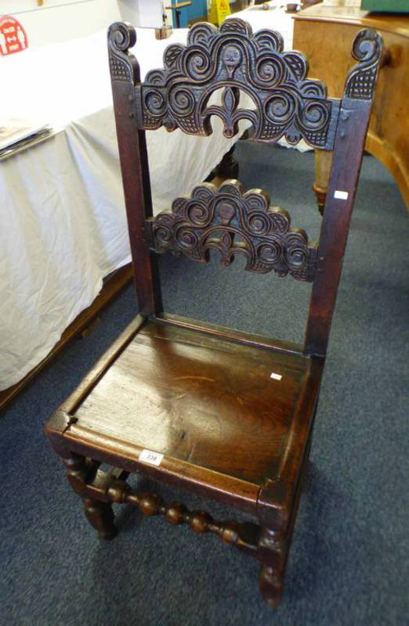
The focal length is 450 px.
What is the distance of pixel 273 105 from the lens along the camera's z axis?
68cm

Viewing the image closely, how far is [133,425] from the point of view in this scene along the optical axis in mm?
794

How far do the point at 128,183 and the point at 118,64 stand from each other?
198 mm

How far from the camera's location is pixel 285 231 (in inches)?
30.4

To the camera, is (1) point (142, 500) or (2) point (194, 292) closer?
(1) point (142, 500)

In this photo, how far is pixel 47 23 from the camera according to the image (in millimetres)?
2654

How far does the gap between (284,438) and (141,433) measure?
24cm

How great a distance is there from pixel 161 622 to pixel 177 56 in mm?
1042

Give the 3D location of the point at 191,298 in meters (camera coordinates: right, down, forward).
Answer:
(-0.05, -0.06, 1.74)

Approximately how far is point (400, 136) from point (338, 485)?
34.4 inches

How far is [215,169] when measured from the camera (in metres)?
2.28

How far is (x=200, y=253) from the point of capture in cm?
87

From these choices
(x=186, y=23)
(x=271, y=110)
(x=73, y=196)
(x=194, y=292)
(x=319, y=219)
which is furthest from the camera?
(x=186, y=23)

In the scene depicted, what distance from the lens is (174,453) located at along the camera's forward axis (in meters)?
0.74

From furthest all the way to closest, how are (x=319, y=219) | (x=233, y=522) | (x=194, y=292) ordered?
(x=319, y=219) > (x=194, y=292) > (x=233, y=522)

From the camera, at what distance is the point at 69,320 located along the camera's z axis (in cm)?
138

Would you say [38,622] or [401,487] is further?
[401,487]

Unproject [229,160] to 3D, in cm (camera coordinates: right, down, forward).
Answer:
(13, -79, 234)

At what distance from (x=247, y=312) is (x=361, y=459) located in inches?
26.5

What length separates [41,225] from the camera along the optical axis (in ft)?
4.03

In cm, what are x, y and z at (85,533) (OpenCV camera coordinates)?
(-28, 51, 105)

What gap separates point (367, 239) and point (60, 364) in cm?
141

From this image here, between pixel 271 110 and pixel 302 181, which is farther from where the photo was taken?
pixel 302 181
